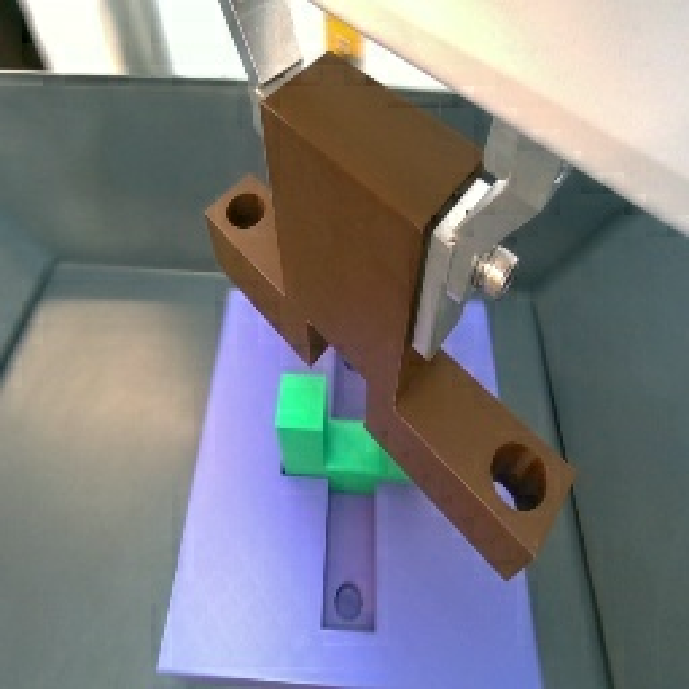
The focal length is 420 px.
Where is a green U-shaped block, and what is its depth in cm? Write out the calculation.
Position in the image: (343, 453)
Endpoints: (280, 392), (359, 490)
Apparent span = sqrt((359 - 280)^2 + (490 - 392)^2) = 126 px
True span ≈ 8.9 cm
Depth = focal length * true span / apparent span = 420 * 8.9 / 126 = 29.7 cm
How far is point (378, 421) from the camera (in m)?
0.17
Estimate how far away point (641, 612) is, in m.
0.29
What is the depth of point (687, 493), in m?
0.29
